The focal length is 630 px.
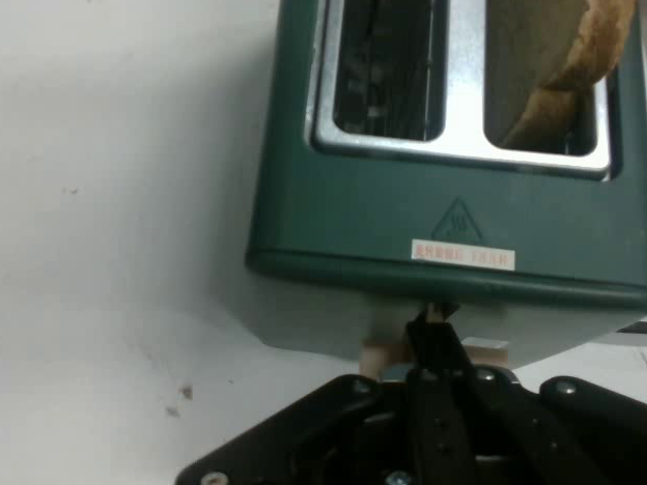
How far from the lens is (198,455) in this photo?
32.0 cm

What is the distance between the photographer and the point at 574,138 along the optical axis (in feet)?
0.675

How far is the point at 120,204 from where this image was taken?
1.183 ft

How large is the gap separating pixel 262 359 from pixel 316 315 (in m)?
0.114

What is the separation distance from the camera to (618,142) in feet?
0.653

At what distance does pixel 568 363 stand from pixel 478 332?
142 millimetres

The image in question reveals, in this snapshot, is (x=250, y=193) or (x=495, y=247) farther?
(x=250, y=193)

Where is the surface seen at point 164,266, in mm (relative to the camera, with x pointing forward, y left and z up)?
(350, 89, -14)

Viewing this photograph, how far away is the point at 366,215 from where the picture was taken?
186 mm

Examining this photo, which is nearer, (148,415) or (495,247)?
(495,247)

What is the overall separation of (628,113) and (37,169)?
0.308m

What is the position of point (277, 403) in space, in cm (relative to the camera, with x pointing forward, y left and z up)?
(32.9, 2.4, -8.5)

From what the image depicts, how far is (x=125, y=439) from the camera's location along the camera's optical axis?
321 millimetres

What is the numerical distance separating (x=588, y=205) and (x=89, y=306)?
260 millimetres

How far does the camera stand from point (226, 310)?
0.344 meters

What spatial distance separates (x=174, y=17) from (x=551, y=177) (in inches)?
11.54

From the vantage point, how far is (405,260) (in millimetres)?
183

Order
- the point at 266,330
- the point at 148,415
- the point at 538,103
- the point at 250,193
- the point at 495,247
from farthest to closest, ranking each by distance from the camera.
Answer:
the point at 250,193
the point at 148,415
the point at 266,330
the point at 538,103
the point at 495,247

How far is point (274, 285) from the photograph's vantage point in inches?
7.65

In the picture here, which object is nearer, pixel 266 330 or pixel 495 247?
pixel 495 247

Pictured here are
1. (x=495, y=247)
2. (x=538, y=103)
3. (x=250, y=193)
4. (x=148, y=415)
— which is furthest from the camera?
(x=250, y=193)

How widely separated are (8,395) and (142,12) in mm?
241

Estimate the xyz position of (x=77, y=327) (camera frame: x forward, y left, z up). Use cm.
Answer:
(33.8, 13.1, -4.6)
